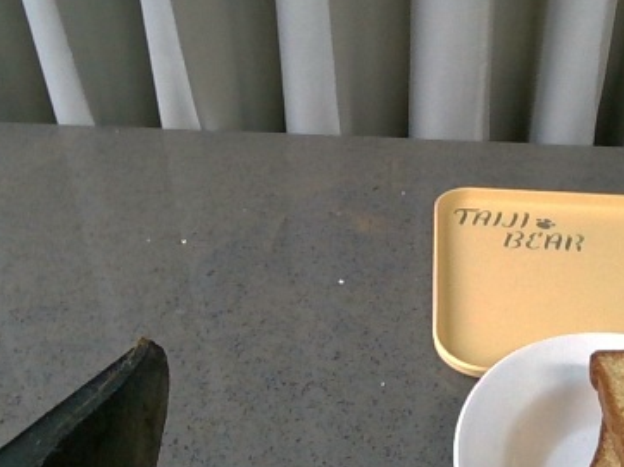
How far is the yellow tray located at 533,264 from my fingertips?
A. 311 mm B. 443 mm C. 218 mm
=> B. 443 mm
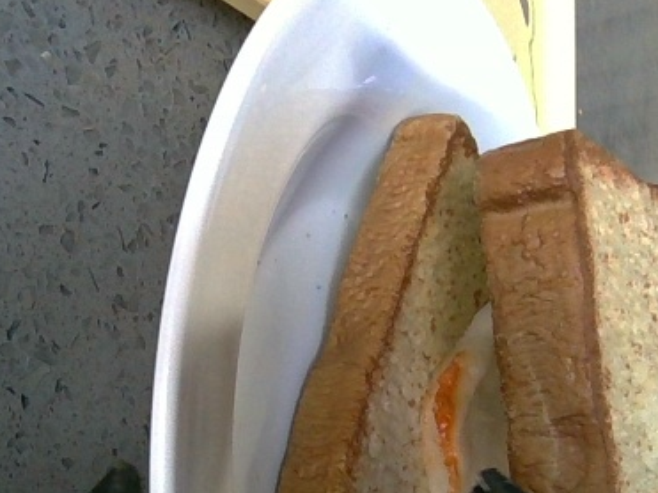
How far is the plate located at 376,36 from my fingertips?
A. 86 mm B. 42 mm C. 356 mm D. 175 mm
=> A. 86 mm
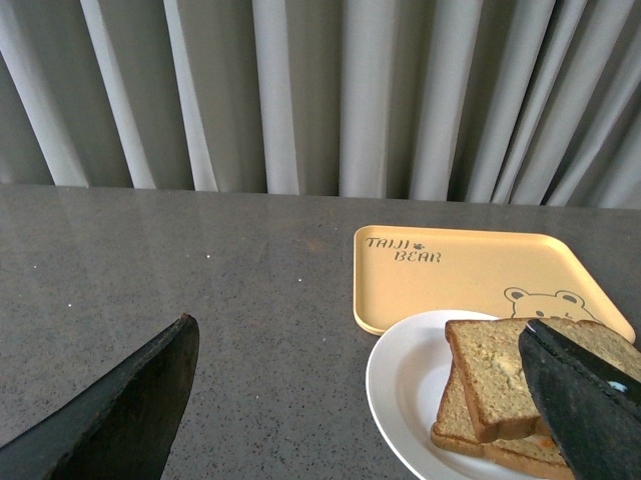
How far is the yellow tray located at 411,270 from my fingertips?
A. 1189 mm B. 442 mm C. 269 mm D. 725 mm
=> B. 442 mm
